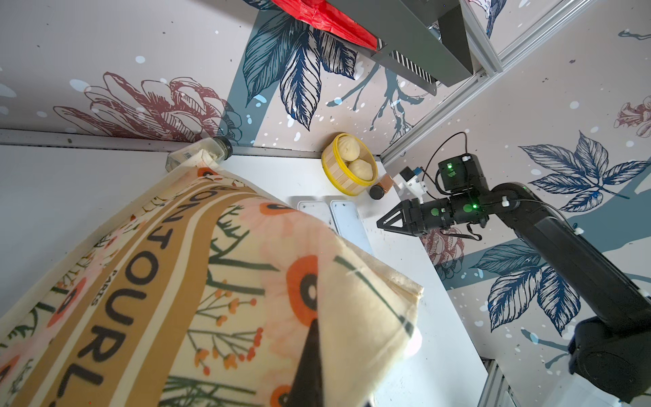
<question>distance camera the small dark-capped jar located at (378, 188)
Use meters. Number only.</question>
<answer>0.707</answer>
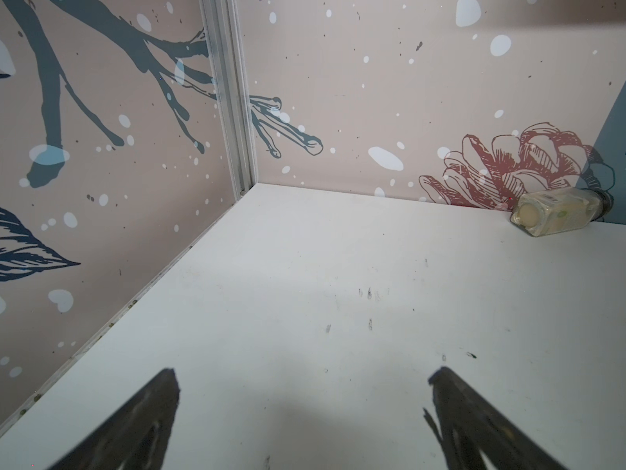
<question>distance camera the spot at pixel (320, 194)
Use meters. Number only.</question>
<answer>0.465</answer>
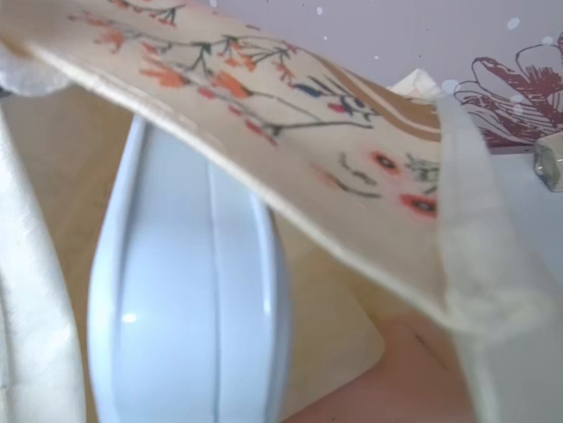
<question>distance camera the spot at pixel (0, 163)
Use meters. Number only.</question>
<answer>0.104</answer>
